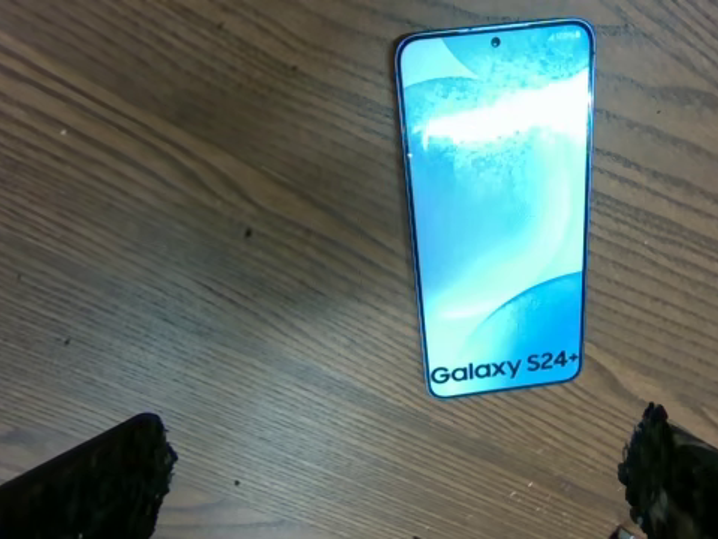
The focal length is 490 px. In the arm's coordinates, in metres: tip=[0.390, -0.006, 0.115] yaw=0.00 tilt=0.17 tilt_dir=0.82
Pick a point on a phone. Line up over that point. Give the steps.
Phone: at (497, 81)
Where the gripper would land: (372, 256)
Error right in the picture ~ 0.046 m
Error up in the picture ~ 0.070 m
Picture right, in the arm's axes = (cos(yaw), sin(yaw)) = (cos(0.00), sin(0.00)) = (1.000, 0.000)
Picture up, in the arm's axes = (-sin(yaw), cos(yaw)) = (0.000, 1.000)
Move = error right * picture right + error up * picture up = 0.046 * (1.000, 0.000) + 0.070 * (0.000, 1.000) = (0.046, 0.070) m
Goal = tip + move = (0.390, -0.006) + (0.046, 0.070) = (0.436, 0.064) m
Length of the move = sqrt(0.046**2 + 0.070**2) = 0.084 m
Lined up before moving (within 0.02 m)? 0.084 >= 0.02, so no
